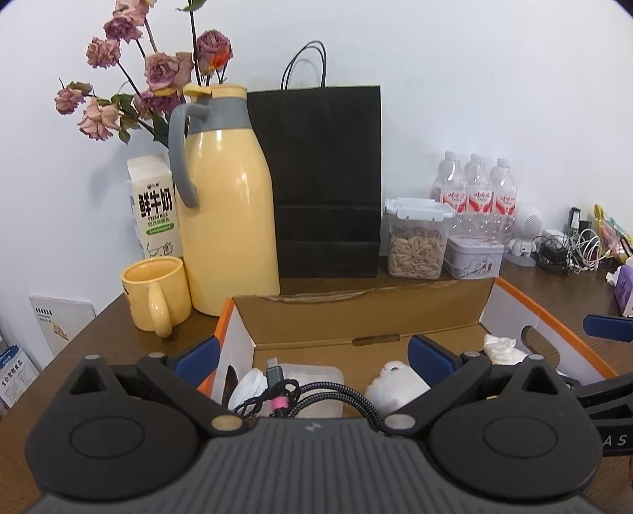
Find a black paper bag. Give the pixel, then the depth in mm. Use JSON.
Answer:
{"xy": [325, 178], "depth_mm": 471}

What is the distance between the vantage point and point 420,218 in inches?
17.75

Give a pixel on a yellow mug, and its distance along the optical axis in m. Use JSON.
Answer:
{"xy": [156, 293], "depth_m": 0.321}

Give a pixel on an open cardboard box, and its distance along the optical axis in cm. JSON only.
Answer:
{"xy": [356, 320], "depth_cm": 33.0}

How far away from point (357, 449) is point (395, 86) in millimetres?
613

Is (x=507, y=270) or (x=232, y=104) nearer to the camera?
(x=232, y=104)

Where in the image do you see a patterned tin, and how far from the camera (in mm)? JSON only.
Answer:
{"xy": [473, 257], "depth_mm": 478}

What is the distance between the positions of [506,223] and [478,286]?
0.309 metres

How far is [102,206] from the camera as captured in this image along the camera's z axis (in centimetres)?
61.3

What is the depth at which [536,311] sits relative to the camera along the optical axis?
25.3cm

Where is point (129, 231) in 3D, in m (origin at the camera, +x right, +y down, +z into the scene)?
(-0.462, -0.082, 0.635)

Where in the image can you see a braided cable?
(317,395)

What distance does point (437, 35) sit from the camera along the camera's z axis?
0.442m

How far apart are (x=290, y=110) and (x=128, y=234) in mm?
506

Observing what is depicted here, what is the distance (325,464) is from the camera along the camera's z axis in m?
0.047

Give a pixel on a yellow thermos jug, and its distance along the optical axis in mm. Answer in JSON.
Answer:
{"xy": [226, 198], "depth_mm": 345}

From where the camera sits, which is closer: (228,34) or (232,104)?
(232,104)

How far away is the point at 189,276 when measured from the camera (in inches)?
15.43

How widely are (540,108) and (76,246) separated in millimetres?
1289

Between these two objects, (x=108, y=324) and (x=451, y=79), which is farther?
(x=451, y=79)

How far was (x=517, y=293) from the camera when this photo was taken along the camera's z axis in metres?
0.287

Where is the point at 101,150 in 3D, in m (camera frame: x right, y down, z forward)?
(-0.533, -0.286, 0.559)

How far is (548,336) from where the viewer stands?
0.754 feet
